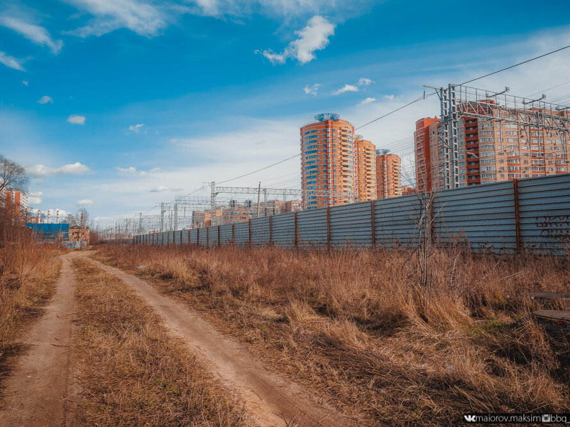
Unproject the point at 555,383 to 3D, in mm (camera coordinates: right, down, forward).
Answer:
(2155, 1360, 2563)

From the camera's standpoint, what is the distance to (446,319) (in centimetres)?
413

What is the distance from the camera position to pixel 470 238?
959 cm

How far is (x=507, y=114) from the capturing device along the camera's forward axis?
20.8m

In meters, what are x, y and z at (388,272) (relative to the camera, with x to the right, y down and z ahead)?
(2.05, 1.17, 6.31)

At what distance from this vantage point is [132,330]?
4550 millimetres

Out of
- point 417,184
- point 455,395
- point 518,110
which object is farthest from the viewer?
point 518,110

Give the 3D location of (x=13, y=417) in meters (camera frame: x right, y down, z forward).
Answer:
(-2.11, 1.59, 2.42)

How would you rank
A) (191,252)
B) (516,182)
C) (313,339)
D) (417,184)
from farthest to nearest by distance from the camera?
1. (191,252)
2. (516,182)
3. (417,184)
4. (313,339)

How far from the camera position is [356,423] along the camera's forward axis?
2.37 m

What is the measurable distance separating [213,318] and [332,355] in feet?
8.76

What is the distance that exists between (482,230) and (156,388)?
9.45 m

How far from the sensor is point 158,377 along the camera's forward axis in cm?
307

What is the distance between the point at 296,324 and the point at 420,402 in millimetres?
2367

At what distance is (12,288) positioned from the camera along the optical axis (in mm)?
7343

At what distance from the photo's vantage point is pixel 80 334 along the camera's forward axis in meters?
4.64

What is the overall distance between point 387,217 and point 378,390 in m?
9.93

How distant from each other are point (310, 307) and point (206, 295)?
2.96 m

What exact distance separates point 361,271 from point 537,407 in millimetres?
4447

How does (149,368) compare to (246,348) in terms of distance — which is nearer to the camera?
(149,368)

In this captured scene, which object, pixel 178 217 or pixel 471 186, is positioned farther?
pixel 178 217

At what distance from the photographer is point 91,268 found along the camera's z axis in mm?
15077

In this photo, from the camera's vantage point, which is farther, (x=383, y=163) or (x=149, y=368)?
(x=383, y=163)
